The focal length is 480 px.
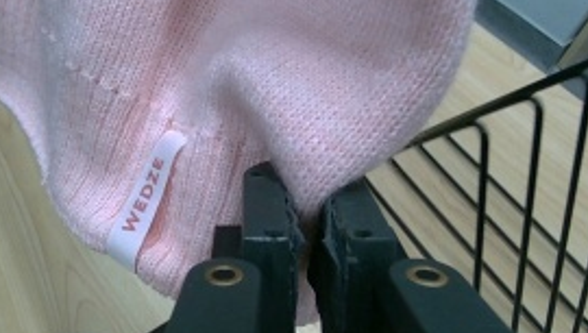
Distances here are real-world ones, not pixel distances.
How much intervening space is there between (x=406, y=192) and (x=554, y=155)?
14.7 centimetres

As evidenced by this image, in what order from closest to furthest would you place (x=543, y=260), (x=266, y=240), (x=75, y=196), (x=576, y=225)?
(x=266, y=240), (x=75, y=196), (x=543, y=260), (x=576, y=225)

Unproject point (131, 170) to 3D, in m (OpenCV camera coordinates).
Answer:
(-0.045, 0.001, 0.128)

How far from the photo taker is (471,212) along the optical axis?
1.234ft

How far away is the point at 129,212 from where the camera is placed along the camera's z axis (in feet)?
0.425

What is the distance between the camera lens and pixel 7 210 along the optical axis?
0.327 meters

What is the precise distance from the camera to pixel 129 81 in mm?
118

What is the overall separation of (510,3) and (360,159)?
1607 mm

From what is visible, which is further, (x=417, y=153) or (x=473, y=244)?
(x=417, y=153)

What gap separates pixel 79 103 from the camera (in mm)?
125

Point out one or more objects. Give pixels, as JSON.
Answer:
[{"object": "pink beanie", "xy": [234, 29]}, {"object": "small white label", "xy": [147, 196]}, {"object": "wire rack", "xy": [560, 212]}]

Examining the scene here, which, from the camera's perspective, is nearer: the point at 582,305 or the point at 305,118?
the point at 305,118

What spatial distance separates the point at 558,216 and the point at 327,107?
1.190ft

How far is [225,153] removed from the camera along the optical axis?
107mm

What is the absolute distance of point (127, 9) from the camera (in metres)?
0.107

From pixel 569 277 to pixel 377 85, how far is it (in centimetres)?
34.0

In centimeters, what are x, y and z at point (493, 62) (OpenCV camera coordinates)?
(20.0, -10.5, 49.3)

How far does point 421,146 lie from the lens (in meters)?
0.408
